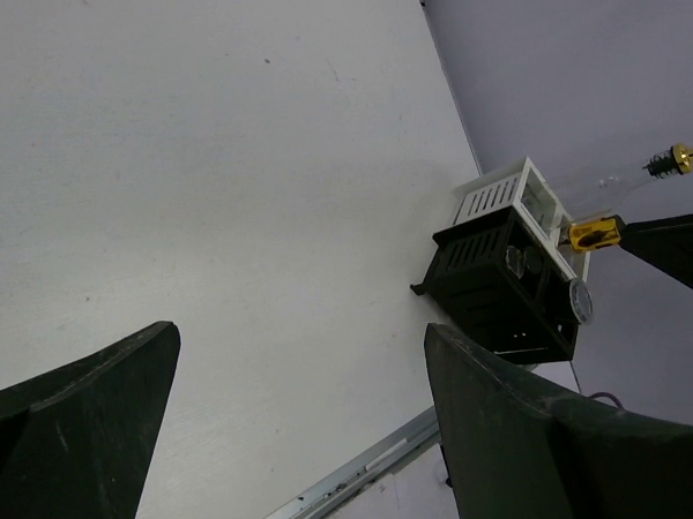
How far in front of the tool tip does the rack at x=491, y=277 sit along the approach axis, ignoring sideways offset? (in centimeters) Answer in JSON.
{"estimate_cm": 26.7}
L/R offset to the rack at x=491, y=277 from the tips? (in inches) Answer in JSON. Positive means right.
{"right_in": 8.4}
